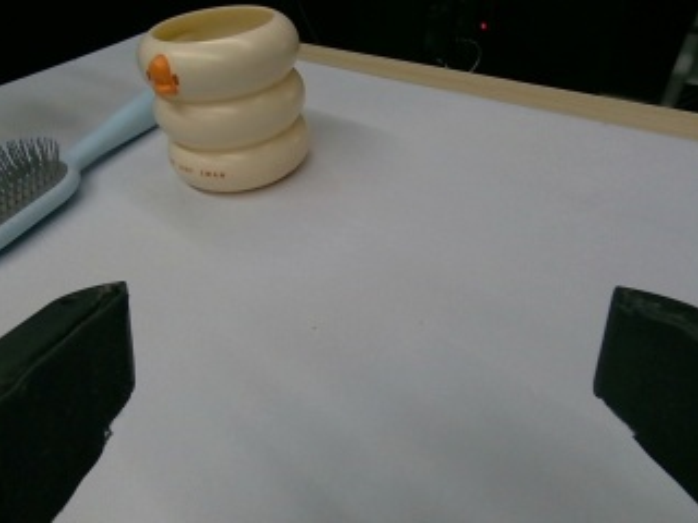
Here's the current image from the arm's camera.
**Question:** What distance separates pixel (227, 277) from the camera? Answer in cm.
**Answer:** It's 26.2 cm away.

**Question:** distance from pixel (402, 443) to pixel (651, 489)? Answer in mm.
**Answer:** I get 85 mm.

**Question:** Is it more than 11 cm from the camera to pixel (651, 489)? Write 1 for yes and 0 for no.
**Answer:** 1

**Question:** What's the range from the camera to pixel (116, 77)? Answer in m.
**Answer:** The camera is 0.525 m from pixel (116, 77).

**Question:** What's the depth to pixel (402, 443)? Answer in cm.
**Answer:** It's about 18.5 cm away.

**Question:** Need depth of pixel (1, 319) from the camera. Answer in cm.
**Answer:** Pixel (1, 319) sits about 24.6 cm away.

